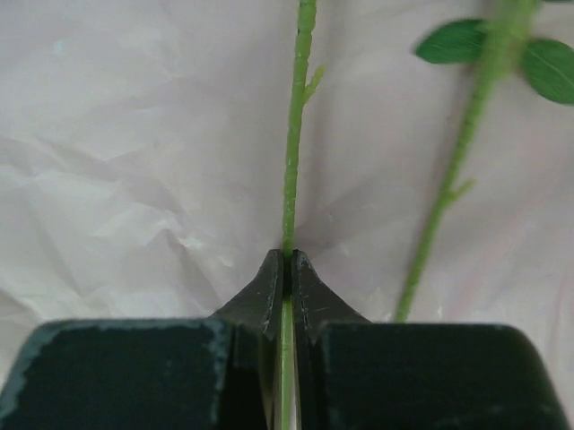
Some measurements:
The spot at column 28, row 239 is at a depth of one hundred forty-seven millimetres.
Of the spot at column 473, row 16 and the spot at column 476, row 407, the more distant from the viewpoint is the spot at column 473, row 16.
Between the spot at column 476, row 407 and the spot at column 47, row 23, the distance is one hundred eighty-two millimetres.
